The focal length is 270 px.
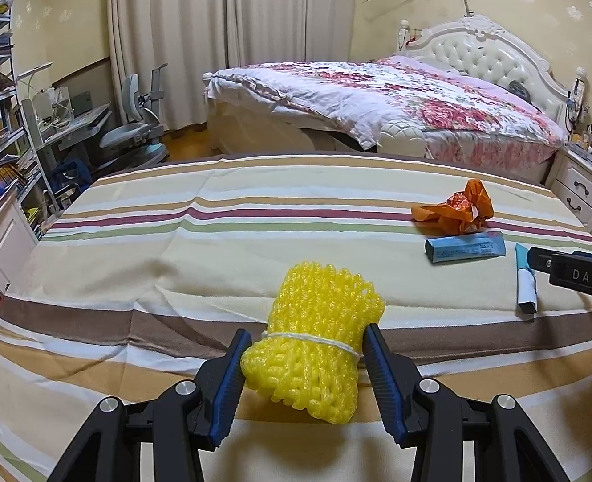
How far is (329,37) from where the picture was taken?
238.1 cm

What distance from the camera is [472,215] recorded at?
0.624 ft

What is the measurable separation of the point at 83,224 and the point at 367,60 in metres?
3.34

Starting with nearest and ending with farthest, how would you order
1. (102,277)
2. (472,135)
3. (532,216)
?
1. (102,277)
2. (532,216)
3. (472,135)

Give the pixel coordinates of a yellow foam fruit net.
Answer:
(318, 346)

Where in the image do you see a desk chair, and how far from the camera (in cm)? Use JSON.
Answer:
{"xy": [138, 123], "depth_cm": 169.5}

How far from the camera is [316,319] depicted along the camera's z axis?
0.11 m

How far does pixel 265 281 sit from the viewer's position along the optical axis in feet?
0.60

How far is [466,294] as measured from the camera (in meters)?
0.17

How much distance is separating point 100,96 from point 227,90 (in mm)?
1628

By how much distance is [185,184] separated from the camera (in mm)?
299

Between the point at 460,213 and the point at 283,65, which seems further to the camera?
the point at 283,65

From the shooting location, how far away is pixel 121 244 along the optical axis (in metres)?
0.22

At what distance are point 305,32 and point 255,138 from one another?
2.04 m

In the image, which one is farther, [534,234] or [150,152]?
[150,152]

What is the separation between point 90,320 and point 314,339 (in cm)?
17.4

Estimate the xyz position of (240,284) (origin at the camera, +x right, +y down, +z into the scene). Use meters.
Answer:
(-0.038, 0.029, 0.182)

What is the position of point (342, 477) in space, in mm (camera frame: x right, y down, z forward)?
(20, 108, 90)

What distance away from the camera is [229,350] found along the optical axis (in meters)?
0.10
